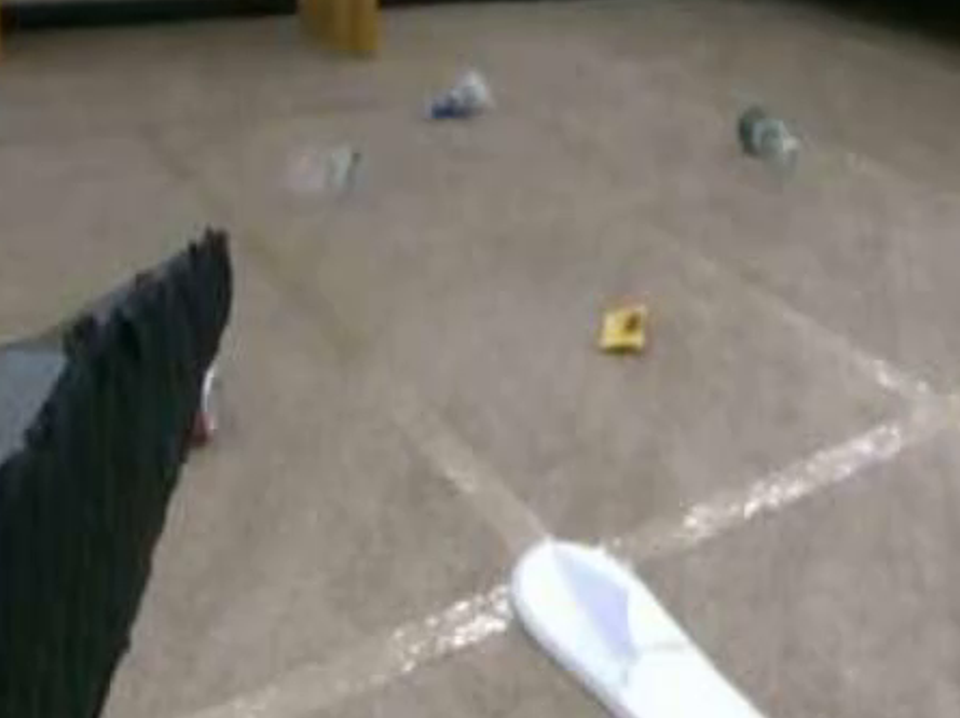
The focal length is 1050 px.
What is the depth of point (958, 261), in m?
1.62
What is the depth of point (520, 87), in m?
2.32
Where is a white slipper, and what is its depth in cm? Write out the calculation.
Pixel: (648, 665)
Edges: (609, 709), (686, 631)
Apparent span = sqrt((686 - 609)^2 + (709 - 631)^2) = 110 px
True span ≈ 9.0 cm
Depth = focal length * true span / apparent span = 1050 * 9.0 / 110 = 85.9 cm
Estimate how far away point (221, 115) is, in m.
1.96
